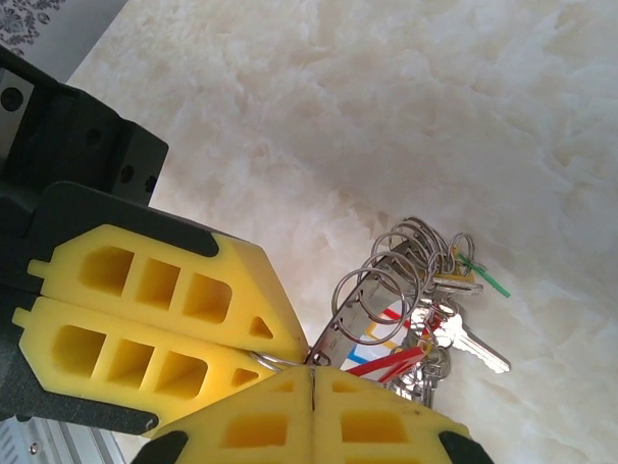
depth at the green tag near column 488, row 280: 24.0 centimetres
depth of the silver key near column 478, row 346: 23.0 centimetres
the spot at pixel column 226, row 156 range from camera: 37.1 centimetres
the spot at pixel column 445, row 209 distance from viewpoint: 26.6 centimetres
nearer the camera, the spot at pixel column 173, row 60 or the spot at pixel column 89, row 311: the spot at pixel column 89, row 311
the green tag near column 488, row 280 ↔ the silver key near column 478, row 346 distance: 3.9 centimetres
